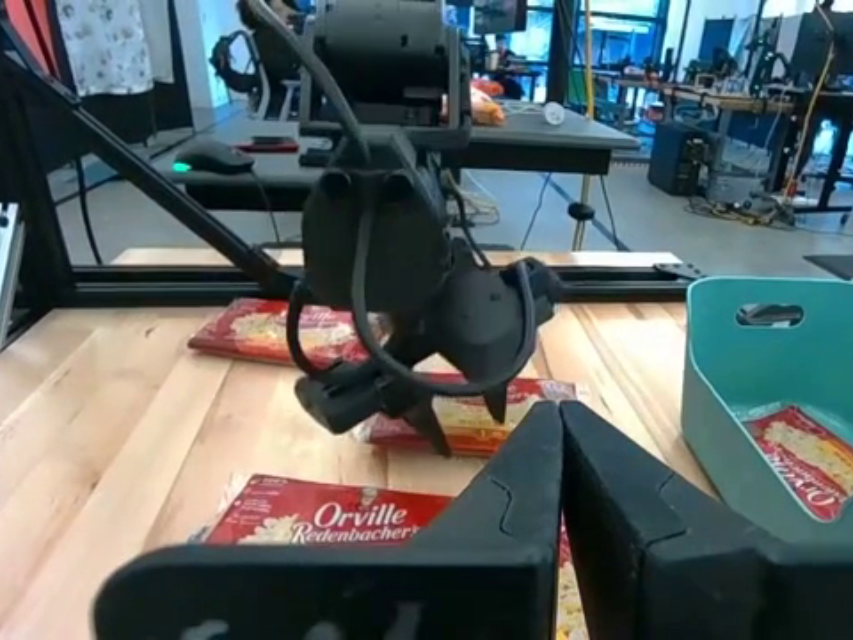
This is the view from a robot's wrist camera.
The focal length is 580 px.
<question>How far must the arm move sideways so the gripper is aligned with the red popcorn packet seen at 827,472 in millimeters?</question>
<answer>right by 219 millimetres</answer>
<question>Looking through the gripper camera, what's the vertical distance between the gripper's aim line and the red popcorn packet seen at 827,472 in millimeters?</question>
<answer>down by 191 millimetres</answer>
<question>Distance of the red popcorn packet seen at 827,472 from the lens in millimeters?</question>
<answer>about 413 millimetres</answer>
